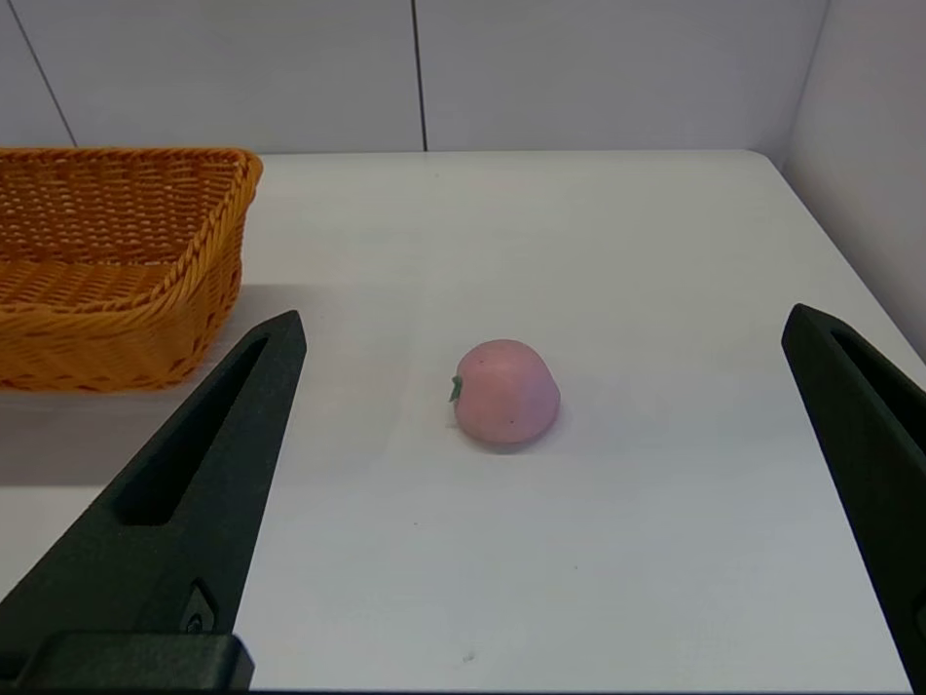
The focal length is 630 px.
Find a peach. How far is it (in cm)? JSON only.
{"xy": [504, 389], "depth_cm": 33.9}
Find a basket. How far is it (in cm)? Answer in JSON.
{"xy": [55, 263], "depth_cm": 49.3}
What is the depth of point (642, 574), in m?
0.302
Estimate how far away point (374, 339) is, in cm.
45.0
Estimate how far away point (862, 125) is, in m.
0.540
